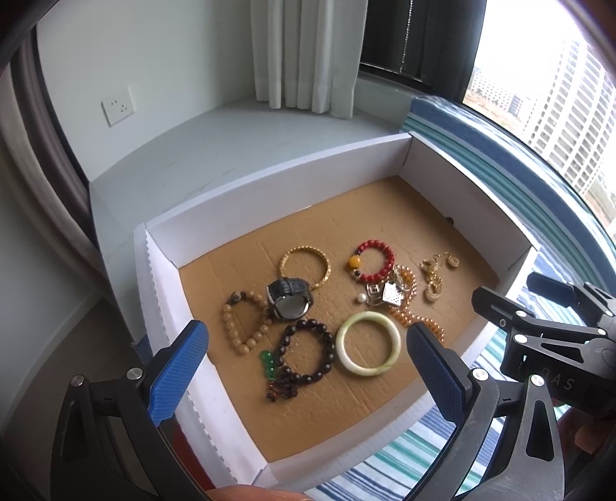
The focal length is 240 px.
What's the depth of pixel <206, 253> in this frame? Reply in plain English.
The range from the camera to pixel <206, 253> is 31.1 cm.
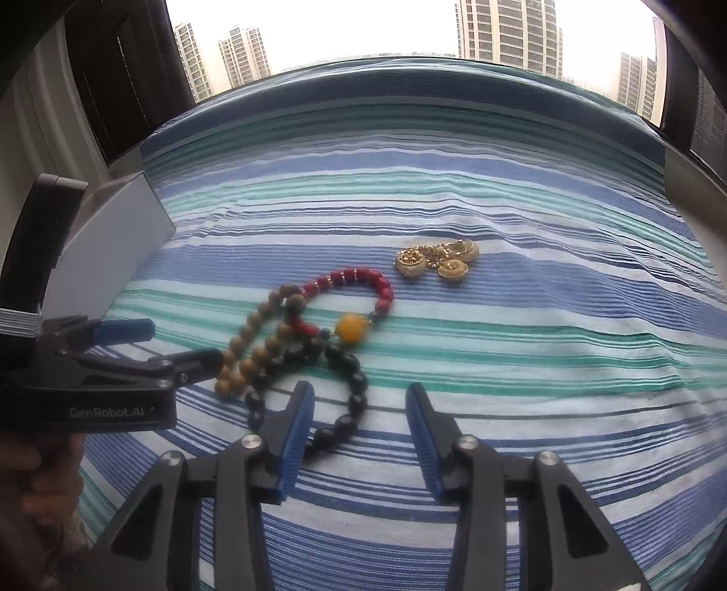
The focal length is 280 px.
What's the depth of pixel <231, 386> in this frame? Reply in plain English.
The range from the camera to pixel <231, 386> is 14.9 cm.
